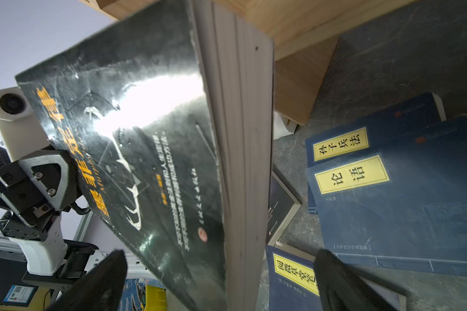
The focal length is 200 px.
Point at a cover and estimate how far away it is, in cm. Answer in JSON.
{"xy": [116, 95], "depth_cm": 9.8}
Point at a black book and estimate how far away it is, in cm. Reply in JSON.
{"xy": [154, 100], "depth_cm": 8.3}
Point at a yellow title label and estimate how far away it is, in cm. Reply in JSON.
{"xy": [348, 142], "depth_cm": 31.4}
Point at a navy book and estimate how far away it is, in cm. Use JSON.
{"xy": [418, 112], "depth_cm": 24.2}
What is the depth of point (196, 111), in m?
0.073
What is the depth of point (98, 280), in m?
0.074
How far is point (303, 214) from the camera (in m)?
0.367
